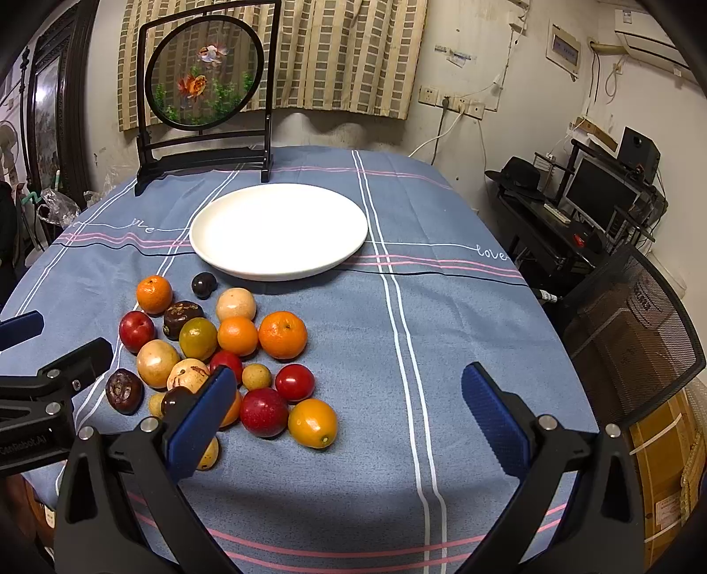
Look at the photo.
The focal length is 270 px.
Prompt: Taking 500 mm as the threshold, is the spot at pixel (524, 387) beyond it from the camera? Yes or no?
Response: no

Prompt: What's the camera's distance to the spot at pixel (376, 430)?
Response: about 201 mm

Prompt: Looking at this photo, what's the depth of the spot at pixel (335, 136)?
Response: about 1128 mm

Prompt: does the spot at pixel (257, 304) exceed 200 mm in distance from the camera
Yes or no?
Response: yes

Prompt: Tell me how far into the scene the spot at pixel (537, 331) sits, measured from the camera.
Response: about 293 mm

Prompt: Check: the spot at pixel (199, 158) nearer than 1000 mm to camera? Yes or no?
Response: yes

Prompt: Distance of the spot at pixel (144, 346) from the lens?
Response: about 195 mm

